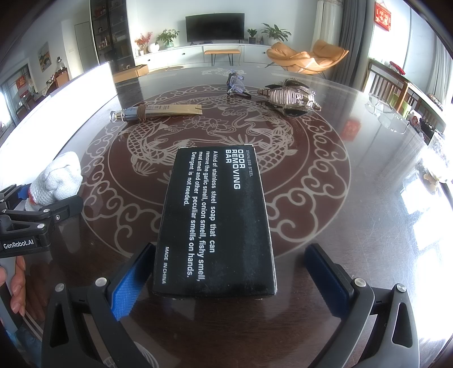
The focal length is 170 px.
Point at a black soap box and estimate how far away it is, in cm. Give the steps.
Position in the image: (217, 224)
Edge pixels: (160, 224), (268, 220)
Size in pixels = √((268 - 160)² + (224 - 220)²) = 108 px
True size ≈ 6.4 cm
Distance = focal length · true size / size in pixels = 170 · 6.4 / 108 = 10.1 cm
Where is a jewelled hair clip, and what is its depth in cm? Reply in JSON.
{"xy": [289, 96], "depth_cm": 21.2}
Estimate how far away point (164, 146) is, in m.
0.188
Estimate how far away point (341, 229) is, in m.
0.126
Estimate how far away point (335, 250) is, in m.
0.116
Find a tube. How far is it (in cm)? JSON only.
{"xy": [156, 112], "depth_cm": 21.8}
